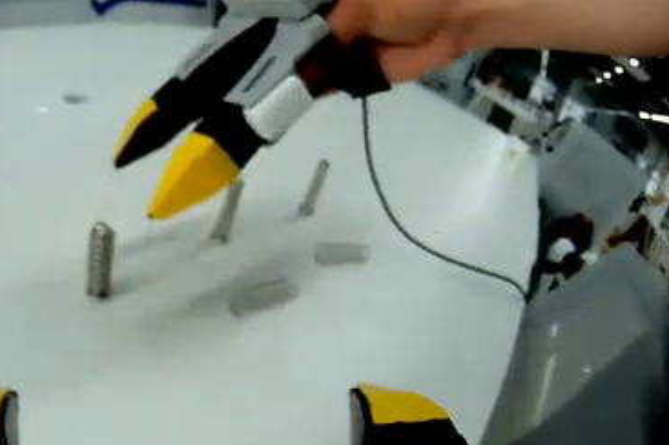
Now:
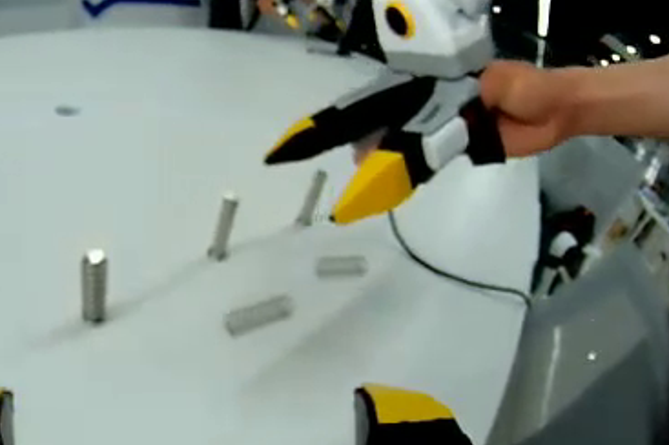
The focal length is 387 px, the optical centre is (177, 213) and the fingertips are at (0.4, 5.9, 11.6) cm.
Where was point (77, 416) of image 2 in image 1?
[80, 392]
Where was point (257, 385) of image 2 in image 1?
[260, 369]
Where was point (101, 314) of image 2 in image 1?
[106, 289]
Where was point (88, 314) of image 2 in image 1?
[93, 289]
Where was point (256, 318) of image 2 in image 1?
[258, 300]
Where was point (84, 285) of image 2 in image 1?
[90, 259]
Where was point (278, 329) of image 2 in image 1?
[281, 312]
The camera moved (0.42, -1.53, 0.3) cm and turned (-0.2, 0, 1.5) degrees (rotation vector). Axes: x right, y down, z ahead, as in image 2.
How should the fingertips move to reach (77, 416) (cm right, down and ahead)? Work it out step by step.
In image 1: (80, 392)
Lens distortion: too large to triangulate
Depth: about 19.2 cm
Right of the camera: about -5.7 cm
Down from the camera: about 11.5 cm
From the fingertips = (right, down, depth) - fingertips = (-5.7, 11.5, 19.2) - (0.4, 5.9, 11.6) = (-6.1, 5.6, 7.6) cm
Between the fingers? no
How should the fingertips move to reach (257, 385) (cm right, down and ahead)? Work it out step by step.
In image 1: (260, 369)
Lens distortion: too large to triangulate
Depth: about 22.5 cm
Right of the camera: about 5.1 cm
Down from the camera: about 11.0 cm
From the fingertips = (right, down, depth) - fingertips = (5.1, 11.0, 22.5) - (0.4, 5.9, 11.6) = (4.7, 5.1, 10.9) cm
Between the fingers? no
